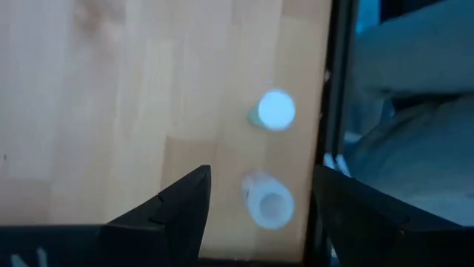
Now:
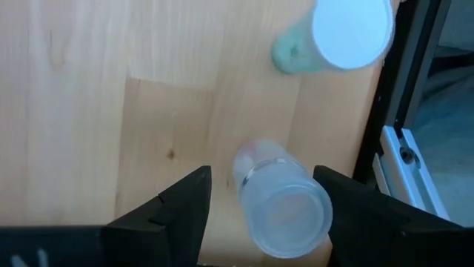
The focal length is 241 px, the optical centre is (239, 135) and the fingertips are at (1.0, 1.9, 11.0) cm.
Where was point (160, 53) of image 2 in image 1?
[185, 120]
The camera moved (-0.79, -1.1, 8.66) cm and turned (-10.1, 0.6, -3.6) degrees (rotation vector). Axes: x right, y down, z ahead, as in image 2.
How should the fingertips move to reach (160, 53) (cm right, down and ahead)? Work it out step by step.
Match in image 1: (185, 120)
Lens distortion: small
Without the rotation = (185, 120) rotated by (10.1, -0.6, 3.6) degrees = (183, 73)
Disparity in x = 183 - 160 = 23 px
Pixels from centre = 183 - 239 = -56 px
Depth = (focal length * move right - pixels from centre * move ahead) / disparity = (241 * (-0.79) - (-56) * 8.66) / 23 = (-190.39 - (-484.96)) / 23 = 294.57 / 23 = 12.8 cm
Right of the camera = (x - centre x) * depth / focal length = (160 - 239) * 12.8 / 241 = -4.2 cm
Down from the camera = (y - centre y) * depth / focal length = (53 - 135) * 12.8 / 241 = -4.4 cm
Offset = (right, down, depth) - fingertips = (-4.2, -4.4, 12.8) - (1.0, 1.9, 11.0) = (-5.2, -6.3, 1.8) cm
Would closing now pinch that exact spot? no
